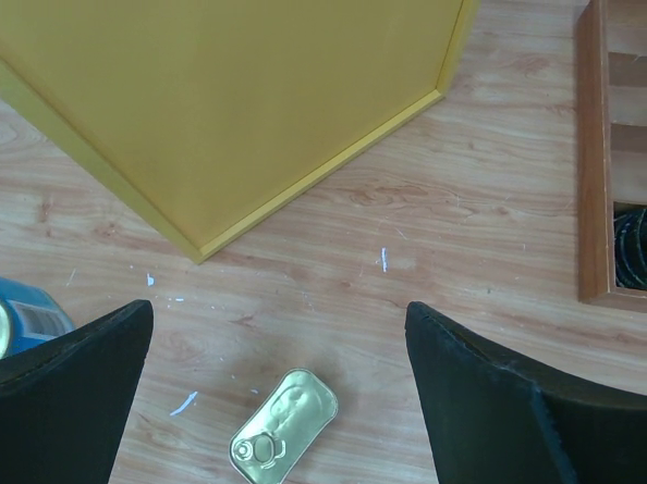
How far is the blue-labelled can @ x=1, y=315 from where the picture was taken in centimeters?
Depth: 15.9 cm.

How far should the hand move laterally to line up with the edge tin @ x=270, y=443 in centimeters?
Estimate: 1.4 cm to the left.

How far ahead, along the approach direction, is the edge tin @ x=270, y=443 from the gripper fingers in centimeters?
It's 3.0 cm.

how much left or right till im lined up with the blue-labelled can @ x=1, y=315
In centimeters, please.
Roughly 10.5 cm to the left.

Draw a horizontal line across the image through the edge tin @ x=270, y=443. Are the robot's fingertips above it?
Yes.

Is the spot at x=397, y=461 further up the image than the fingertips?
No.

